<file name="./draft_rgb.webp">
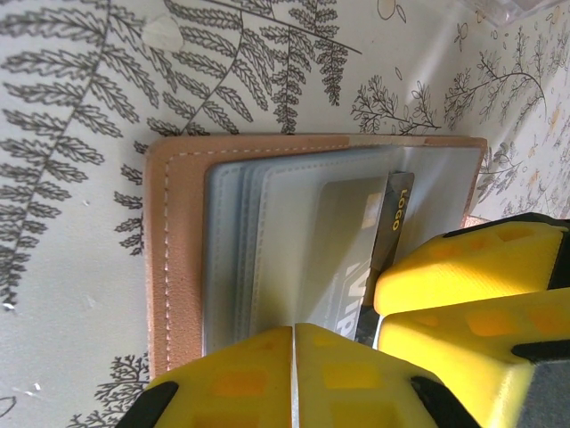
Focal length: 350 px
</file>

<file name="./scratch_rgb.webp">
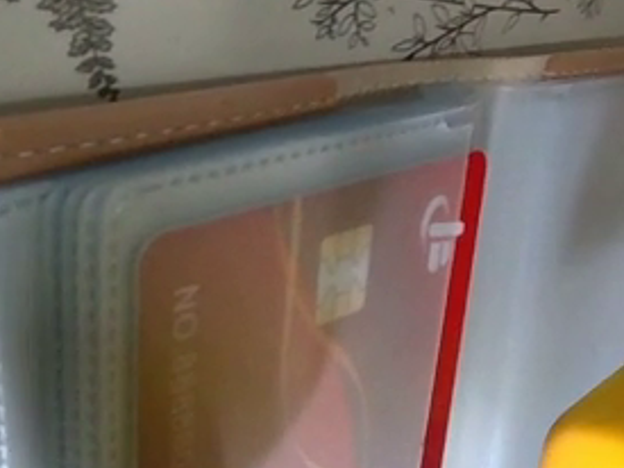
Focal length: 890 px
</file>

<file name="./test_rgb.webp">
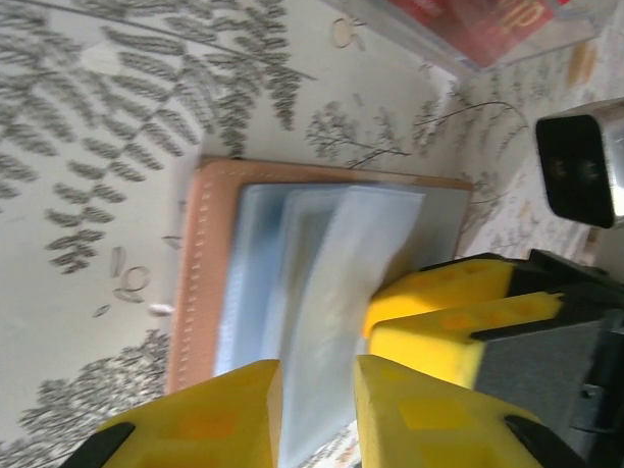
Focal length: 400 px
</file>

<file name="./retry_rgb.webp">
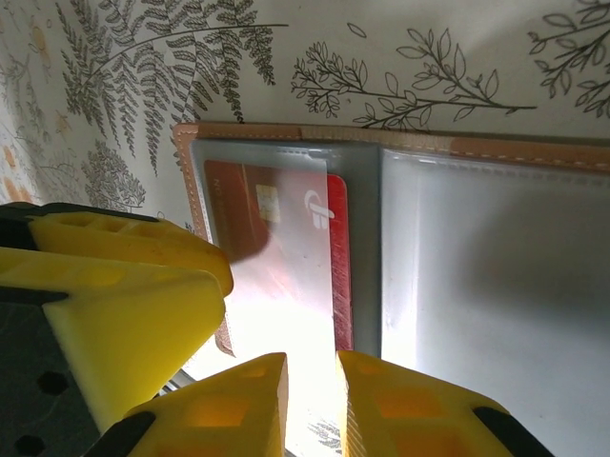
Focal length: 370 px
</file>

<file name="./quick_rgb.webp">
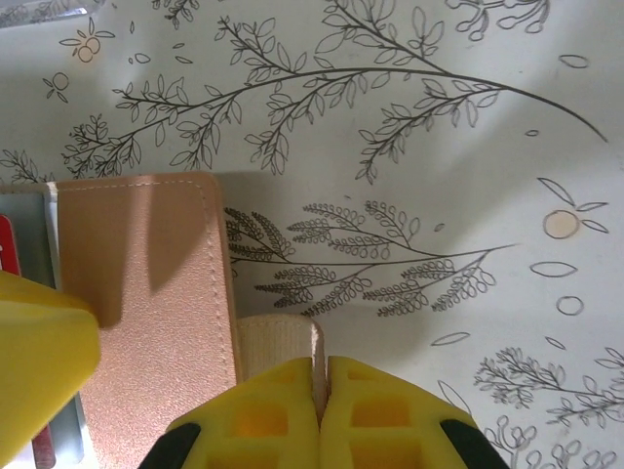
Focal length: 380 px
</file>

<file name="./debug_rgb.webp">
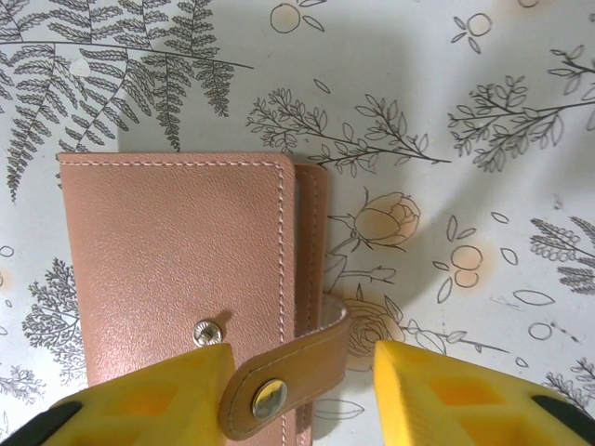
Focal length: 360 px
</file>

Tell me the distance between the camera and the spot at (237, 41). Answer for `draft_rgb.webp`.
7.2 centimeters

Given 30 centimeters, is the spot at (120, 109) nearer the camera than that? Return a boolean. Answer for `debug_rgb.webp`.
true

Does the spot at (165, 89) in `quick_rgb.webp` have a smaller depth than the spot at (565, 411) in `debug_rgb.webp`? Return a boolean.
false

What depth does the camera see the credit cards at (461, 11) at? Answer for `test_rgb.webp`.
12.4 centimeters

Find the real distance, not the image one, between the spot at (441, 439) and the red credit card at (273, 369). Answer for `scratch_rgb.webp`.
4.5 centimeters

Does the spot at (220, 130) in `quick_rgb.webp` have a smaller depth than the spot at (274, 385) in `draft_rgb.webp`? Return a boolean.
false

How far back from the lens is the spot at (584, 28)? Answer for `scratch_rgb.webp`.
14.9 centimeters

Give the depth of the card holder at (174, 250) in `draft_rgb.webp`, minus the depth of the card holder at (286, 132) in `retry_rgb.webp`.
-4.0 centimeters

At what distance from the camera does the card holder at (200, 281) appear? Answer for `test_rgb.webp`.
10.4 centimeters

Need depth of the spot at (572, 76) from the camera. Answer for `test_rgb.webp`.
28.7 centimeters

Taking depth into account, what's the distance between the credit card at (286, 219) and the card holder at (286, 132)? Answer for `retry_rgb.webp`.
2.6 centimeters

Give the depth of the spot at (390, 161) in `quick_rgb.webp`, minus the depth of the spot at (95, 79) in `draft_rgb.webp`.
5.0 centimeters

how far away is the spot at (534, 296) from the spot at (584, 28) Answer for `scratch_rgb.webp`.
4.7 centimeters

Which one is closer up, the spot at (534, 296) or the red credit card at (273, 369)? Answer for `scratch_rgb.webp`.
the red credit card at (273, 369)

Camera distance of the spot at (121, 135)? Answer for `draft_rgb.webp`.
6.3 centimeters

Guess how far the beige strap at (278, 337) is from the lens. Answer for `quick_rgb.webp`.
11.6 centimeters

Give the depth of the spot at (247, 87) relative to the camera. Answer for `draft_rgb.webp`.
7.7 centimeters

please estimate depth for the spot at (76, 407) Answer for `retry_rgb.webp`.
8.0 centimeters

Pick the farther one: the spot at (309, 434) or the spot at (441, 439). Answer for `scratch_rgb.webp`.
the spot at (441, 439)

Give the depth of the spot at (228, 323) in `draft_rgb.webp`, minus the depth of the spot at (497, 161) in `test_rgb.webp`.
-14.9 centimeters

